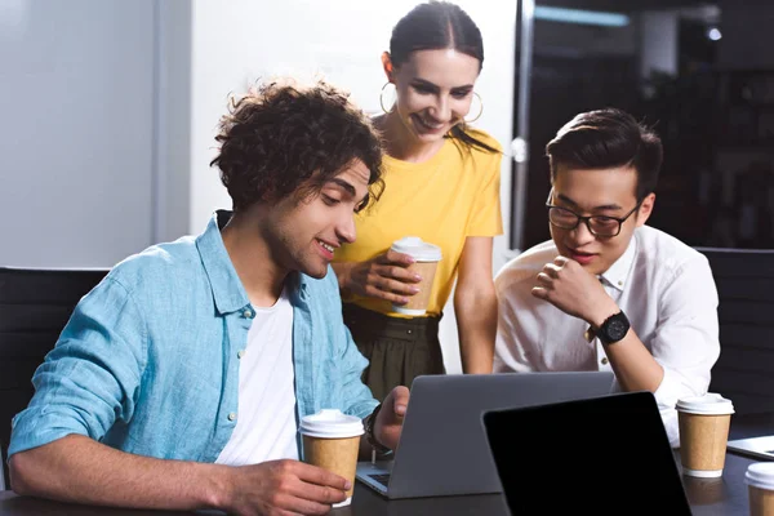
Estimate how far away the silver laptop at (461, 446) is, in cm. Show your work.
Edge pixels: (358, 480), (612, 378)
Physical span: about 34.8 cm
Span in the image = sqrt((612 - 358)^2 + (480 - 378)^2) = 274 px
Focal length: about 970 px
Distance = focal length * physical span / span in the image = 970 * 34.8 / 274 = 123.2 cm
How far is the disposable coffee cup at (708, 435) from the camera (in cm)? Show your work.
Edge pixels: (706, 393), (706, 478)
Physical span: about 12.3 cm
Span in the image = 478 - 393 = 85 px
Distance = focal length * physical span / span in the image = 970 * 12.3 / 85 = 140.4 cm
